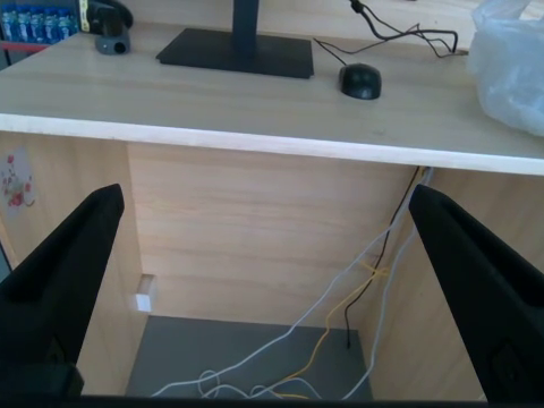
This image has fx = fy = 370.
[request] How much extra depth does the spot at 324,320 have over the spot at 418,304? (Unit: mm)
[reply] 313 mm.
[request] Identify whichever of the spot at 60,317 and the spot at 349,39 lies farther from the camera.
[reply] The spot at 349,39.
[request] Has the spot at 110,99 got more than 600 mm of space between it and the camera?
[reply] No.
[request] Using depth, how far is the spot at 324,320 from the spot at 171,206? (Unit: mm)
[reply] 629 mm.
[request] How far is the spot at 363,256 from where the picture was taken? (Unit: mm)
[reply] 1048 mm.
